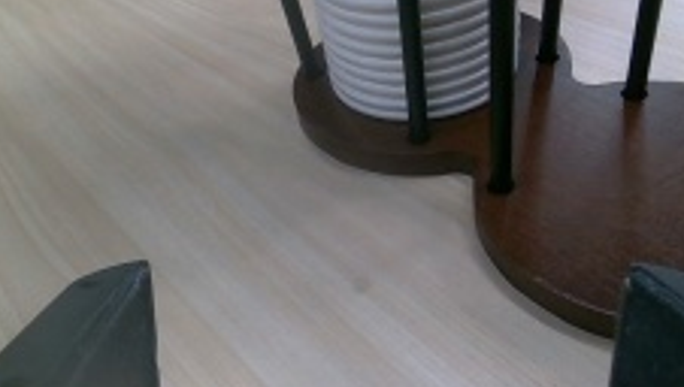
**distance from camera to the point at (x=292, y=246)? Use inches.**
Approximately 8.6 in.

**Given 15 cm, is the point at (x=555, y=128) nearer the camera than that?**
Nope.

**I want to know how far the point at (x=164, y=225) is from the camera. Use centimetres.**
About 23.6 cm from the camera.

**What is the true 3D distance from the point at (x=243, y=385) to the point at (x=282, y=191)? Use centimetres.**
They're about 8.2 cm apart.

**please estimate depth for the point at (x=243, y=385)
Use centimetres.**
17.9 cm from the camera.

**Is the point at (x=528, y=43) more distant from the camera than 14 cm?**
Yep.

